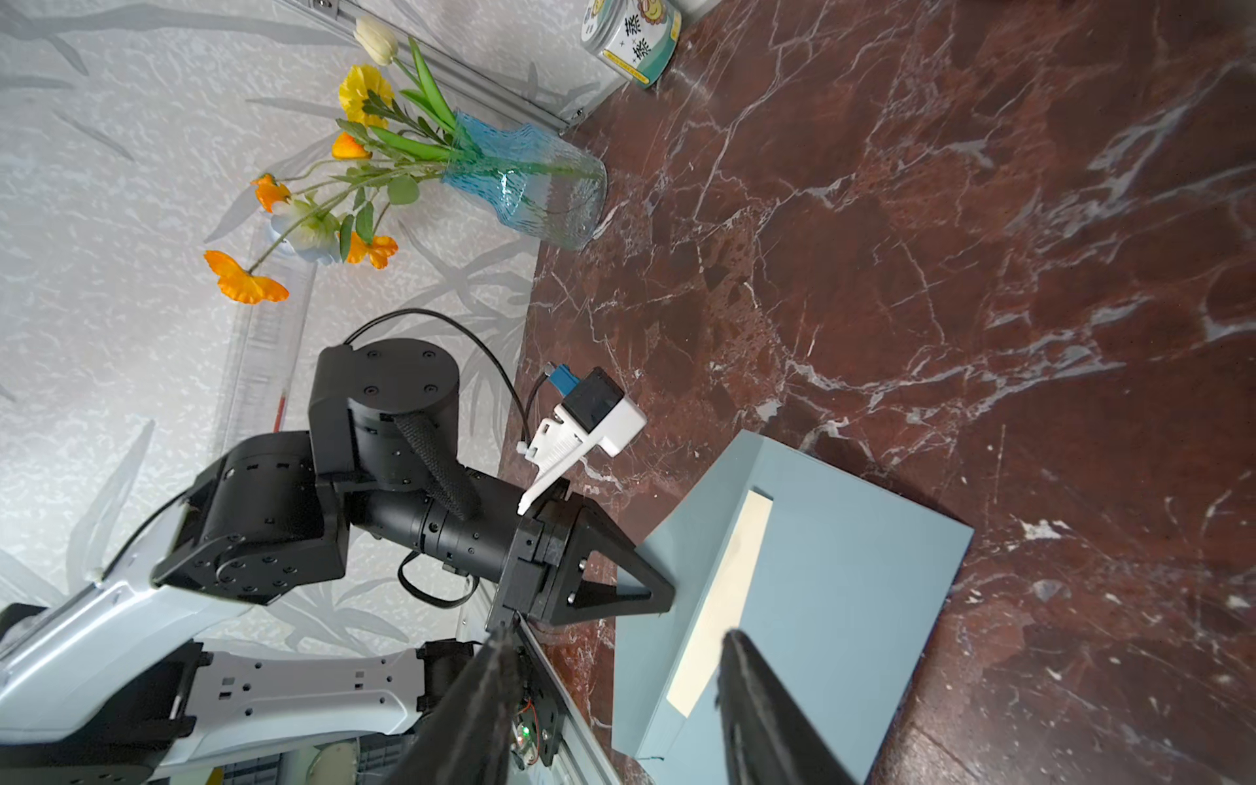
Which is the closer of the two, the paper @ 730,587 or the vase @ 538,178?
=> the paper
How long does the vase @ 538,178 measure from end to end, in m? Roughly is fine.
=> 0.19 metres
